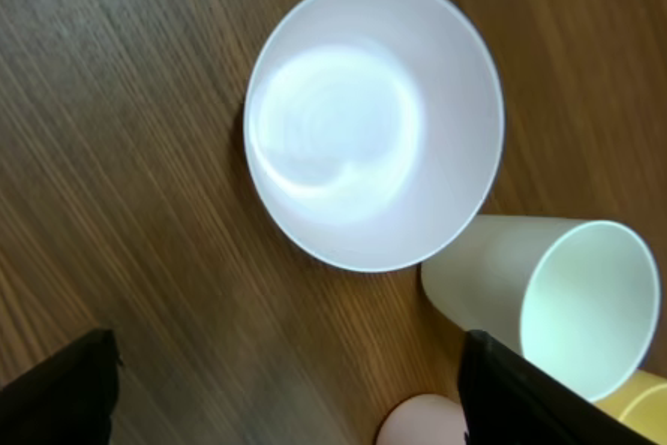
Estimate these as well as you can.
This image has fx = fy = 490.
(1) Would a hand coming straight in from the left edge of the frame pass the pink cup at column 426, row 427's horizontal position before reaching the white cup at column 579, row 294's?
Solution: Yes.
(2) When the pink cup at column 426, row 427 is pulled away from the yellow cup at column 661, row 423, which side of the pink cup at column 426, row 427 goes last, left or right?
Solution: Right.
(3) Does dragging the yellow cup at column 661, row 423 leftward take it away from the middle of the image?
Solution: No.
